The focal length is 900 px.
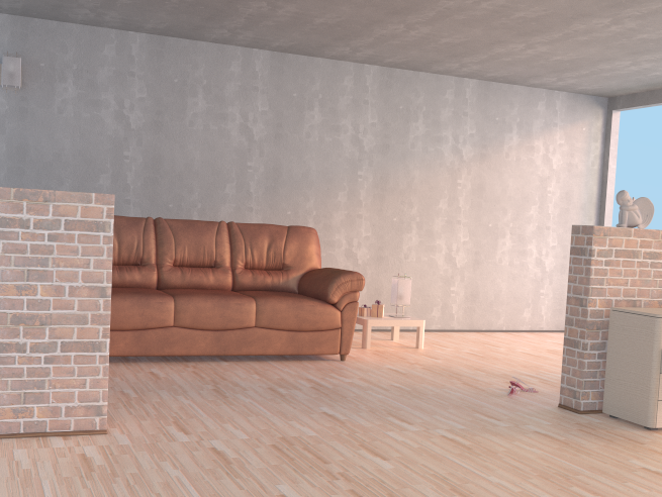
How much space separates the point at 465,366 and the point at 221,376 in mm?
1904

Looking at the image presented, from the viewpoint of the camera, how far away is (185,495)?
315cm

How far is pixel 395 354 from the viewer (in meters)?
6.98

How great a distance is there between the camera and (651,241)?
16.5 ft

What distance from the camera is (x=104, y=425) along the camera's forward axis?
13.1ft

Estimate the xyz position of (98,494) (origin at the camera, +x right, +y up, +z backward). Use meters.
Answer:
(-0.81, -0.85, -3.12)

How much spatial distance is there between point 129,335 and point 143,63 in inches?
106

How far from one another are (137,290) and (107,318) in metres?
2.29

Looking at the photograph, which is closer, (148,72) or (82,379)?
(82,379)

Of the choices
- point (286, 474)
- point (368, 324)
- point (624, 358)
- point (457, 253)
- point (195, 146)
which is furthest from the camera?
point (457, 253)

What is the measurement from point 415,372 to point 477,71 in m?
3.38

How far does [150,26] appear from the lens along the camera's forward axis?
731 cm

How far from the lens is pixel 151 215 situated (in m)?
7.66

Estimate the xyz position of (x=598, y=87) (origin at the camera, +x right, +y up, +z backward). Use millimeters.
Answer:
(2617, 1574, -8714)

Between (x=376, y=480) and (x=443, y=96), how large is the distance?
227 inches

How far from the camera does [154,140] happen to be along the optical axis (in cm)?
765

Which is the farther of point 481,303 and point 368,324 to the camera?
point 481,303

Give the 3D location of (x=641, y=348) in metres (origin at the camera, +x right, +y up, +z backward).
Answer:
(1.64, -0.52, -4.63)

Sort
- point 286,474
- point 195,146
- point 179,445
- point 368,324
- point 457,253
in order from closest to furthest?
point 286,474
point 179,445
point 368,324
point 195,146
point 457,253

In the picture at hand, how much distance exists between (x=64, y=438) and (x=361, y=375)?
7.97ft

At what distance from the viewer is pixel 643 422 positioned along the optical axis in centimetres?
458

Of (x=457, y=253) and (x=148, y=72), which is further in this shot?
(x=457, y=253)

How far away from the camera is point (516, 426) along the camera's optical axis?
451 cm
